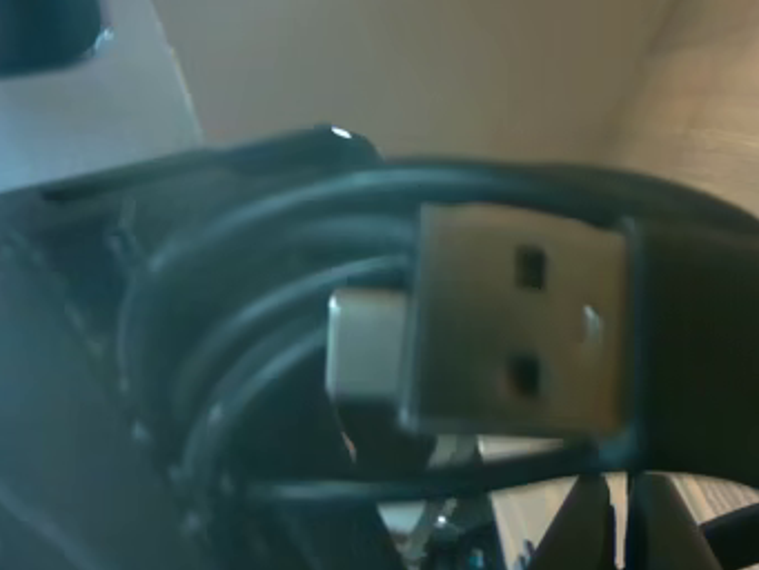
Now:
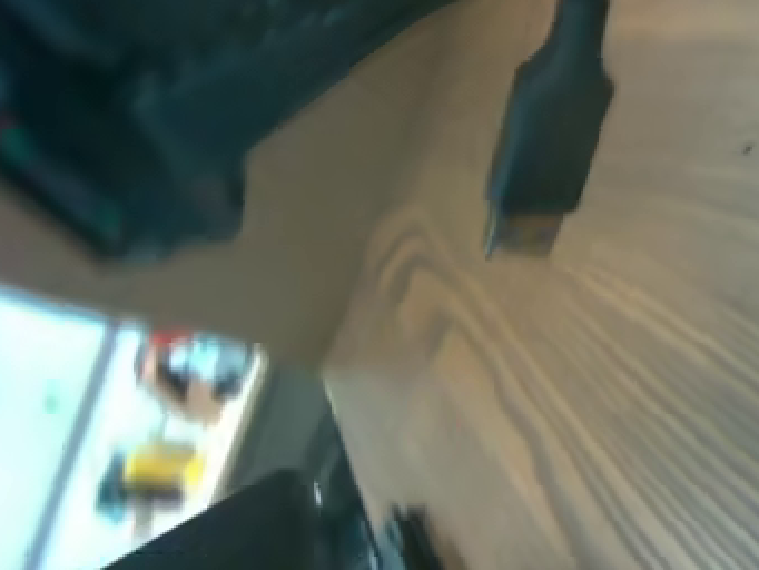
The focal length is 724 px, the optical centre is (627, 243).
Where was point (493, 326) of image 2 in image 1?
hidden
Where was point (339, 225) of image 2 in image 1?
hidden
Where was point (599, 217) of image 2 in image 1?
hidden
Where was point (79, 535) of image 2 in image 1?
hidden
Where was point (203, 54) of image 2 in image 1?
moved
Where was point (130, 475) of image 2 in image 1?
hidden
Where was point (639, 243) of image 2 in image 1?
out of view
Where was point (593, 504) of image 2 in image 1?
hidden
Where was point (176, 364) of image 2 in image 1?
hidden
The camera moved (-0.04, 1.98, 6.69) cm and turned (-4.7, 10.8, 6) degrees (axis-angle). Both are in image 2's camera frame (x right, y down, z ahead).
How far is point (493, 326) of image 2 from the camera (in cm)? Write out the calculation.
Match in image 1: hidden, so can't triangulate
Depth ≈ 49.3 cm
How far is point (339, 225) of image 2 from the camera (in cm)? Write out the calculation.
Match in image 1: hidden, so can't triangulate
Depth ≈ 81.4 cm
